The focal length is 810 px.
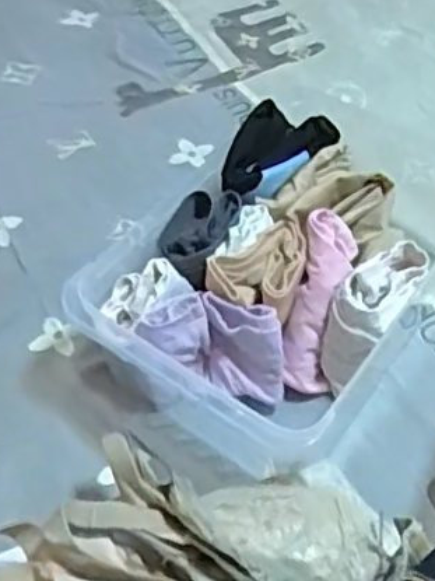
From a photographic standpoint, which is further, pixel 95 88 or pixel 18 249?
pixel 95 88

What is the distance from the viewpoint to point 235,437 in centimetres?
68.8

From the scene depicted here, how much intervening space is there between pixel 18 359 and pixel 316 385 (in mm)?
257

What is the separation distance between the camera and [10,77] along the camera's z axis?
3.091 ft

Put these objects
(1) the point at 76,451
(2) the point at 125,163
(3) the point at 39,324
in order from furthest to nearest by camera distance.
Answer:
(2) the point at 125,163 > (3) the point at 39,324 > (1) the point at 76,451

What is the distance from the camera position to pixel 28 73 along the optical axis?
3.095 feet

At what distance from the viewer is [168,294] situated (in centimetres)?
65.9

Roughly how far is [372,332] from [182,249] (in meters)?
0.173

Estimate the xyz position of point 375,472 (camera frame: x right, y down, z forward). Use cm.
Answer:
(12.7, 14.5, 66.0)

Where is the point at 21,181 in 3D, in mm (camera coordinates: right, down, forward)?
(-198, -112, 840)

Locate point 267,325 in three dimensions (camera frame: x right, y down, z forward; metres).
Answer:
(0.040, 0.026, 0.638)

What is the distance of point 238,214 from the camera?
695 mm

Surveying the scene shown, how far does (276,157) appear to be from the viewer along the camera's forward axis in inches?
27.85

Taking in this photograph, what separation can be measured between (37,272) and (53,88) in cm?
25.4

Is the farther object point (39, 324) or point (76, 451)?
point (39, 324)

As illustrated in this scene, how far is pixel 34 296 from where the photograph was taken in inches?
30.24

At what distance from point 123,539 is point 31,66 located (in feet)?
1.974

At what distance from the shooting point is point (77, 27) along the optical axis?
3.276 feet

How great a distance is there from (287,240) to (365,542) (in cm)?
24.8

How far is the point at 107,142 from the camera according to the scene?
34.58 inches

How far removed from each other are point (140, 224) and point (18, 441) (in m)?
0.238

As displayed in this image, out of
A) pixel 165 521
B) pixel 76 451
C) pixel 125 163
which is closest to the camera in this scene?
pixel 165 521

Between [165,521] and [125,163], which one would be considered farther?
[125,163]
